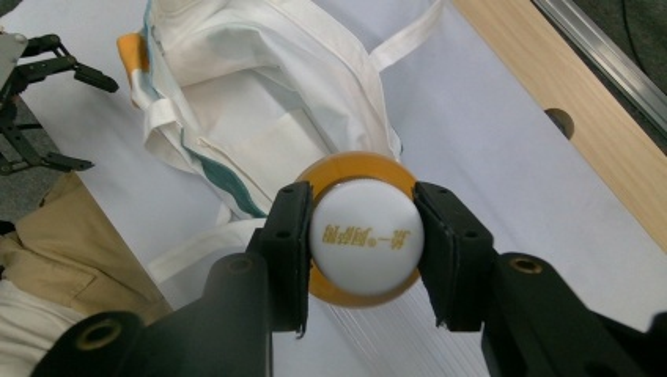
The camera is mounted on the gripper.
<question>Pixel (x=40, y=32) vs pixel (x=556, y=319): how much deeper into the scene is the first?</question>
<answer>Pixel (x=40, y=32) is farther by 14.9 inches.</answer>
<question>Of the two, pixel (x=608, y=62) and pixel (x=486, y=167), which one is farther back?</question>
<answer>Farther: pixel (x=608, y=62)</answer>
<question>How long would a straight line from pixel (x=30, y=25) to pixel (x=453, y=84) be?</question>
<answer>Around 21.3 inches.</answer>
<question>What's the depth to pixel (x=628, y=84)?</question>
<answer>About 45.7 inches from the camera.</answer>
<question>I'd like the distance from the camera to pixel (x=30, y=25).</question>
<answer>17.1 inches from the camera.</answer>
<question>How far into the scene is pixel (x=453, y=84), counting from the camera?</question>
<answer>Pixel (x=453, y=84) sits about 16.5 inches away.</answer>
